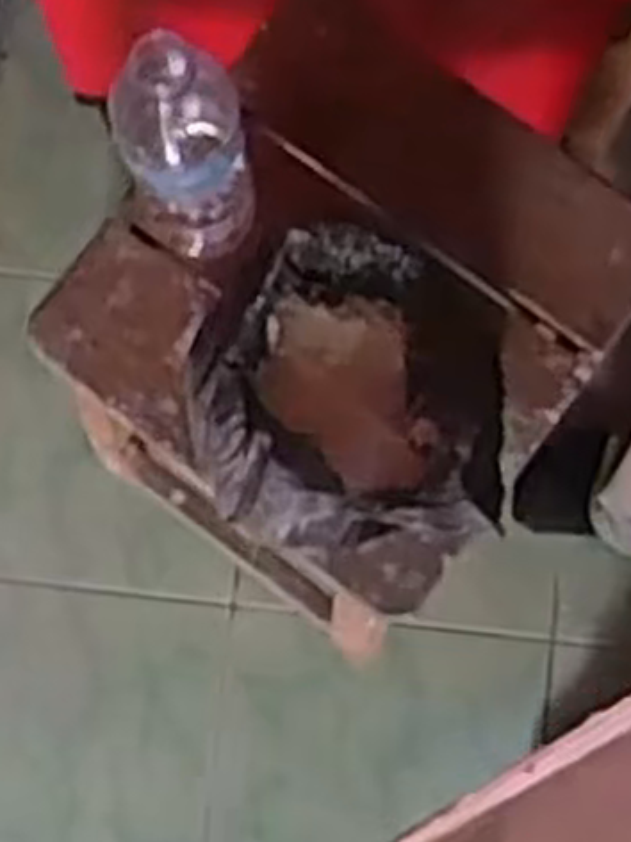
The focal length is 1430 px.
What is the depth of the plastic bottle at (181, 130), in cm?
79.5
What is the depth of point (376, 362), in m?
0.713
